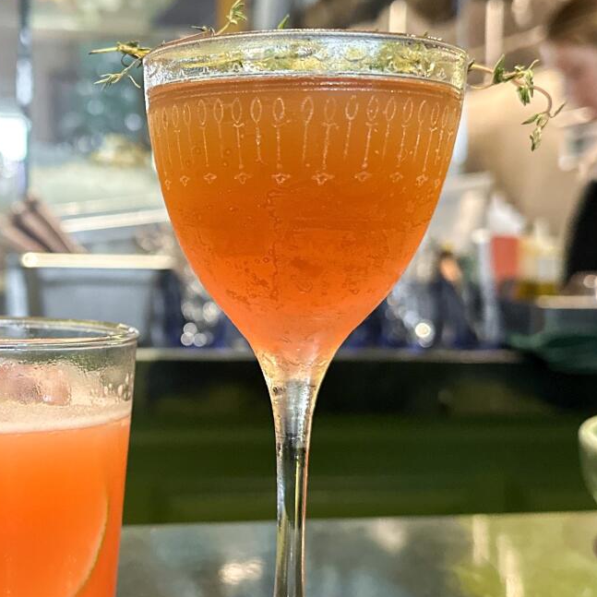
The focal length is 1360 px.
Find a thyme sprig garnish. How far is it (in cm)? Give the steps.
Location: (239, 15)
Edge pixels: (89, 52), (564, 105)
Span in pixels = √((564 - 89)² + (105 - 52)²) = 478 px
Actual span ≈ 12.0 cm
Depth = focal length × actual span / span in pixels = 1360 × 12.0 / 478 = 34.1 cm
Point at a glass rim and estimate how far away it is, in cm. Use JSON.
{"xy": [34, 341], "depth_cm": 31.4}
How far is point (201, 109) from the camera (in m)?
0.323
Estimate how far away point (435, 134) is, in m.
0.327
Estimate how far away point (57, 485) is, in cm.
31.8
